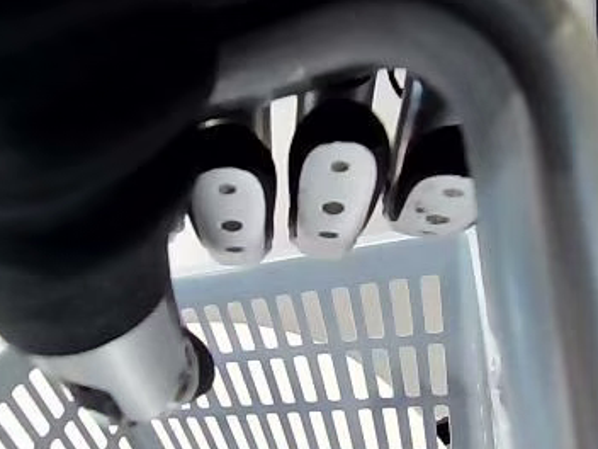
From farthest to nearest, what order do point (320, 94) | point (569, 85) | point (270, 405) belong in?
1. point (270, 405)
2. point (320, 94)
3. point (569, 85)

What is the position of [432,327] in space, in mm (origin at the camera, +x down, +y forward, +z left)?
(52, 262, -66)

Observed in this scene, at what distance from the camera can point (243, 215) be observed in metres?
0.095

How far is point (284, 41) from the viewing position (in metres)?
0.068

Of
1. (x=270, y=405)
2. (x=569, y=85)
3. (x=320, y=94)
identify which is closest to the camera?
(x=569, y=85)

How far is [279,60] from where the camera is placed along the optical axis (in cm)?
6.9

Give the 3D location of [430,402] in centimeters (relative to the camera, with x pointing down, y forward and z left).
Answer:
(9.6, 28.0, -7.0)

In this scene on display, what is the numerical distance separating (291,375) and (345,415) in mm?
40

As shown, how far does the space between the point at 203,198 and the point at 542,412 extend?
0.059 m

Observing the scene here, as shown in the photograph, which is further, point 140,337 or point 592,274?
point 140,337

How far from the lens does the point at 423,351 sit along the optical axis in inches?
10.55

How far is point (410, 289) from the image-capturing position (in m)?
0.257

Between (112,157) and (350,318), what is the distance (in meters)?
0.224

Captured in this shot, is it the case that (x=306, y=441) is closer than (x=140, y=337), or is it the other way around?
(x=140, y=337)

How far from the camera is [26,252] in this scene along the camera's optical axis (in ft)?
0.220

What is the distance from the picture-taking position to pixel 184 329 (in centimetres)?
11.0

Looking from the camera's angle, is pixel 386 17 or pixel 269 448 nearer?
pixel 386 17

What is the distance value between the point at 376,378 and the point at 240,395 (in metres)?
0.085

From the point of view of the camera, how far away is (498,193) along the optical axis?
6.5cm

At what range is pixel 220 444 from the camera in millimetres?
329

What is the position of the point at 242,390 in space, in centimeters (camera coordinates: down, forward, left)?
(10.2, 30.6, 3.5)

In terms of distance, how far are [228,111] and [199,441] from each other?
0.306 meters

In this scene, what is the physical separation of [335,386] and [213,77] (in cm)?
25.2
